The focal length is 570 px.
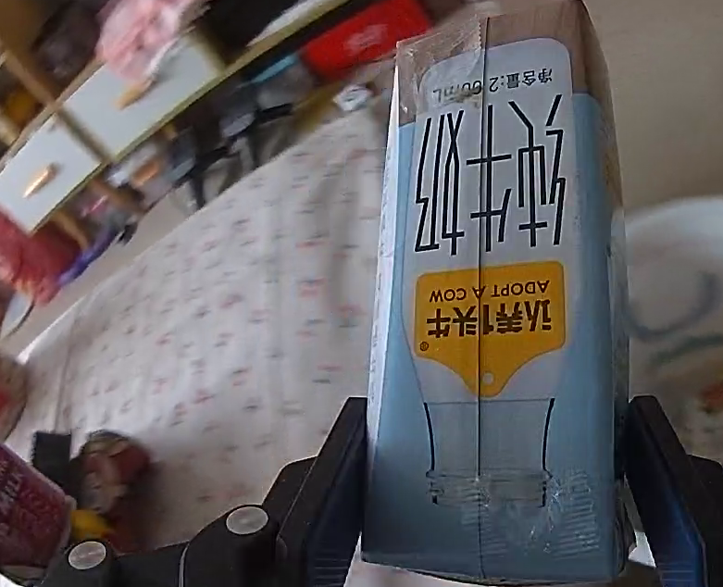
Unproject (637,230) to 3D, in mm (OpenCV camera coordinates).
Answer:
(143, -33, 272)

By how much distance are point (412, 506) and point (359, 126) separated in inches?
16.33

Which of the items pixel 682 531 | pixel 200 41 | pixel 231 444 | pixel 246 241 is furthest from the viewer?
pixel 200 41

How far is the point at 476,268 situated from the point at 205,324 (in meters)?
0.359

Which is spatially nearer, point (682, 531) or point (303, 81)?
point (682, 531)

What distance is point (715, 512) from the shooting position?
6.8 cm

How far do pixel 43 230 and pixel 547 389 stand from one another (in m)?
1.779

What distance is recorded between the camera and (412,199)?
0.113 m

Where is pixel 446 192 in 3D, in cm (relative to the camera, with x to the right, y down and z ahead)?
(1.6, -2.0, 11.0)

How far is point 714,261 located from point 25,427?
663mm

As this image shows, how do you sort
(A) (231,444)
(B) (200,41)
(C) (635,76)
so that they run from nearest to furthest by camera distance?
1. (A) (231,444)
2. (C) (635,76)
3. (B) (200,41)

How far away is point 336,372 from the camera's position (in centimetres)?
33.0

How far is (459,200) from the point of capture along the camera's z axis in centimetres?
10.9

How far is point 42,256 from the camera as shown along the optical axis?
1555 millimetres

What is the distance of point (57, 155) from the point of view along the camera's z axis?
1.266m

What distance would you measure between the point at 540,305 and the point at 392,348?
0.029m

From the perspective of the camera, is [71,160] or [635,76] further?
[71,160]

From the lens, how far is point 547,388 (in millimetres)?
93

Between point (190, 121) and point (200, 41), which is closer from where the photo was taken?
point (200, 41)

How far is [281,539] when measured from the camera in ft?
0.263

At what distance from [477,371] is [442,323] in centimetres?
1.1

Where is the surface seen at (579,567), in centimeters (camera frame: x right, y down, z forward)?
(3.4, 4.7, 8.3)

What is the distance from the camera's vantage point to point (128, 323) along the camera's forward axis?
51.3 cm
